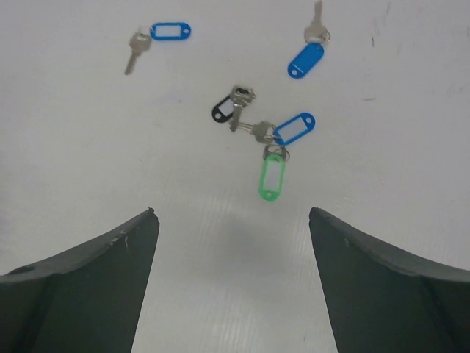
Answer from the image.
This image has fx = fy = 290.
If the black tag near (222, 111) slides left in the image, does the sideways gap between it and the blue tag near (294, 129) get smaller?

no

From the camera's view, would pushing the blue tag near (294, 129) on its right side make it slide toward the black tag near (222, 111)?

yes

